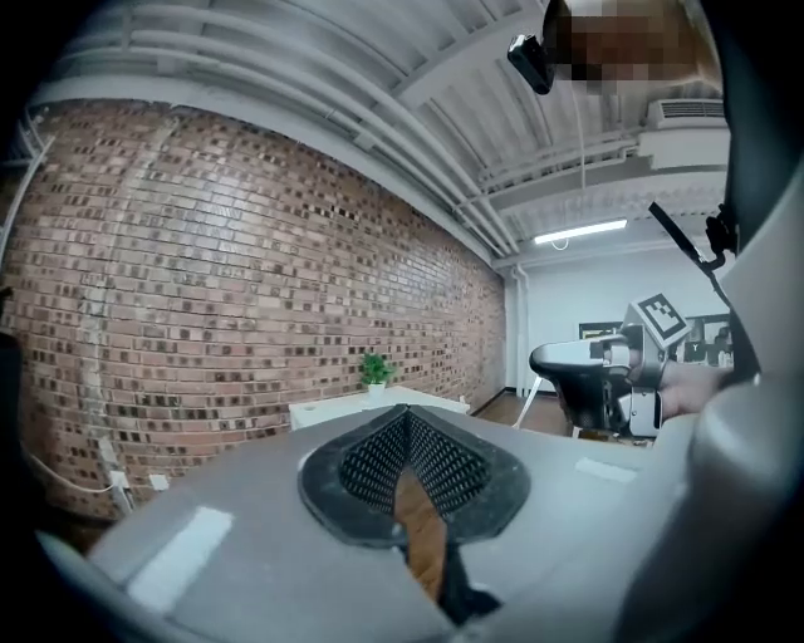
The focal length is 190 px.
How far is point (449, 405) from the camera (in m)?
1.034
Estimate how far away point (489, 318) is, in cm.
288.9
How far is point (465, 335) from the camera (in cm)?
226.0
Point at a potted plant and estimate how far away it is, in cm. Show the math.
Position in the image: (378, 372)
Opposite edges: (366, 385), (382, 357)
Size in pixels = √((382 - 366)² + (385 - 357)²) = 32 px
Physical size ≈ 19.8 cm
Depth = focal length × physical size / size in pixels = 190 × 19.8 / 32 = 117.6 cm
